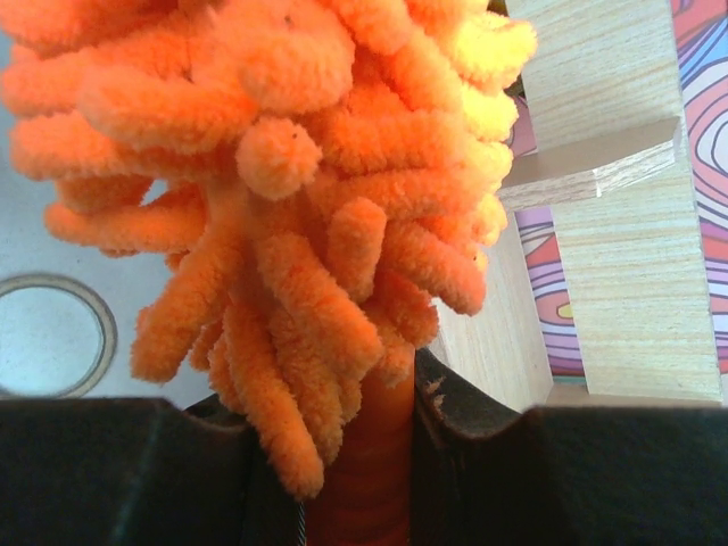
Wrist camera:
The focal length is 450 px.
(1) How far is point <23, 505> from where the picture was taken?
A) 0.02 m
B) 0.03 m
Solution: B
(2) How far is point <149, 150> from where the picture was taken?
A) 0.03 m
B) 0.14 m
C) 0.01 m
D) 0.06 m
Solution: D
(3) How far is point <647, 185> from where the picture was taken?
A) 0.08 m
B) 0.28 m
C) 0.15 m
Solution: B
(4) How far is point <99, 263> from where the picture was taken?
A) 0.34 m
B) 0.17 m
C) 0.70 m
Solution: A
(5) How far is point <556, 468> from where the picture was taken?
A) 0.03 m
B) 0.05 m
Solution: A
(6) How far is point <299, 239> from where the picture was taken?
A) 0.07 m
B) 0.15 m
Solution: A
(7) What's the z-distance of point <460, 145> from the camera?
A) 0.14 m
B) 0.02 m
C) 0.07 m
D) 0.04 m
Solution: C
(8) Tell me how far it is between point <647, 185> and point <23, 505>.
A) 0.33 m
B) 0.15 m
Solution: A
